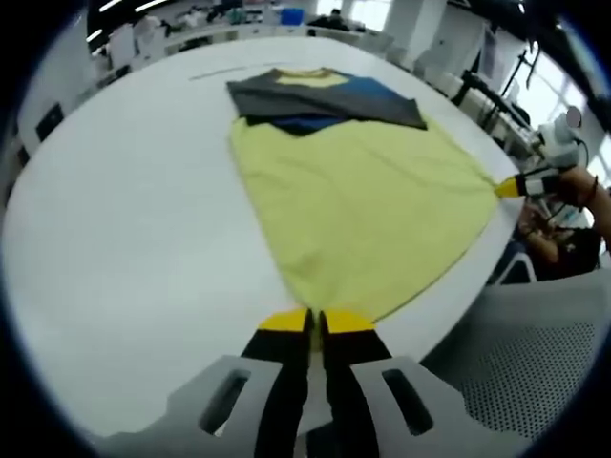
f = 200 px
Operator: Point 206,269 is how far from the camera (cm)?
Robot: From the viewpoint of this photo, point 206,269 is 12.5 cm away.
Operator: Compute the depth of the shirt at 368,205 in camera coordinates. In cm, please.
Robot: The z-distance from the camera to the shirt at 368,205 is 17.2 cm.
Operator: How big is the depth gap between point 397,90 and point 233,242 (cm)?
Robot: The camera's distance to point 397,90 is greater than its distance to point 233,242 by 24.2 cm.
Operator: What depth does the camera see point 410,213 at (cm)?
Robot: The range from the camera to point 410,213 is 17.6 cm.
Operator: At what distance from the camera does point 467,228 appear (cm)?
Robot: Relative to the camera, point 467,228 sits at a depth of 17.9 cm.
